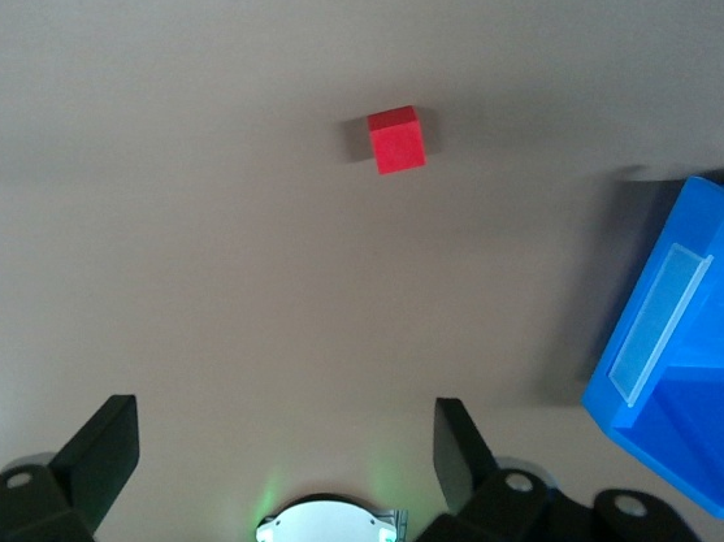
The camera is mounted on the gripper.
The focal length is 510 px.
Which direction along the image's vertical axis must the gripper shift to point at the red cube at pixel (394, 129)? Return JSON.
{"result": "up"}
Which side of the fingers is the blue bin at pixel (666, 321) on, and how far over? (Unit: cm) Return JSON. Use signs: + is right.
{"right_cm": 27.9}
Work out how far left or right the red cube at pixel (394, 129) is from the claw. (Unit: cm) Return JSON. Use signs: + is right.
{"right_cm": 6.2}
